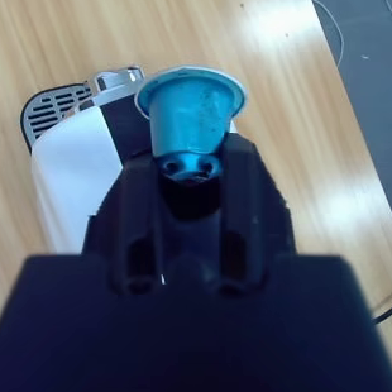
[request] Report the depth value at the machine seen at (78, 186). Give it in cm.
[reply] 15.8
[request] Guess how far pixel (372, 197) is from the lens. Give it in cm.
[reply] 50.1
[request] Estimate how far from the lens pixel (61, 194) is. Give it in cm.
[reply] 16.6
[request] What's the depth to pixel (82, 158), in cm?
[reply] 15.4
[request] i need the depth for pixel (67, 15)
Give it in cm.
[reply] 36.2
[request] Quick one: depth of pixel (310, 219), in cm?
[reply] 45.8
